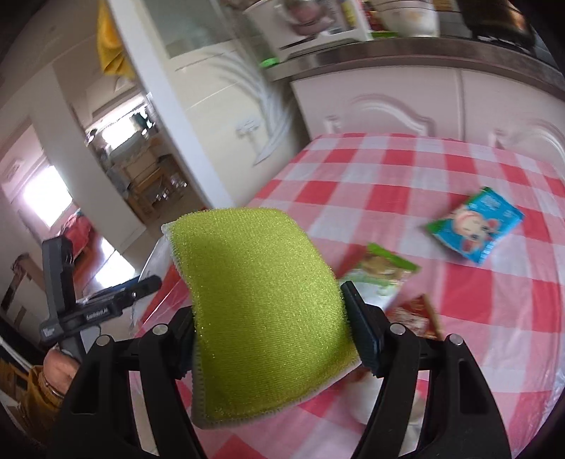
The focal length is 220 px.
please estimate depth for the crumpled white tissue at column 367, row 406
In centimetres, please. Answer: 11.0
Which would the camera see as farther away: the point at column 299, row 349 or the green snack wrapper at column 381, row 268? Answer: green snack wrapper at column 381, row 268
What's the camera's distance to the green sponge at column 261, row 304 in centimetres? Answer: 8.6
What is the depth value of the red-checked table at column 441, row 184 in centimetres? Answer: 23.1
Quick one: the point at column 329, row 288 or the point at column 99, row 185, which is farther out from the camera? Answer: point at column 99, row 185
Am I right that the red wrapper at column 413, row 316 is closer to the camera than the point at column 128, row 232, or not? True or false? Answer: True
Can you estimate how far the red-checked table at column 441, row 184 is from the crumpled white tissue at column 367, row 406 in centimetres? Answer: 27.7
